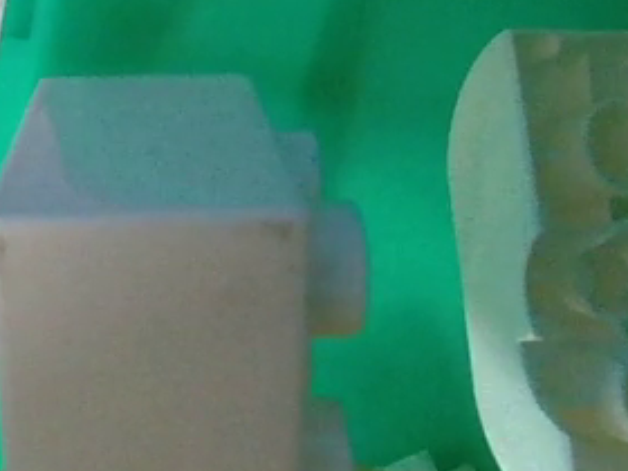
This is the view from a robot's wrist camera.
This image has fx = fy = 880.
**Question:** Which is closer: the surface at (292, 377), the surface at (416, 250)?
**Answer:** the surface at (292, 377)

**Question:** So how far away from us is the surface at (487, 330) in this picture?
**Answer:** 127 millimeters

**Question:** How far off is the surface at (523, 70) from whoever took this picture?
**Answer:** 119 millimeters

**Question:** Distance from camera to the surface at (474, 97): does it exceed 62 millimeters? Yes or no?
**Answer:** yes

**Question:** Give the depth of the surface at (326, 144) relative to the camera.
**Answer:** 164 millimeters

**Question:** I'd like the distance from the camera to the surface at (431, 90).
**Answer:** 158 millimeters

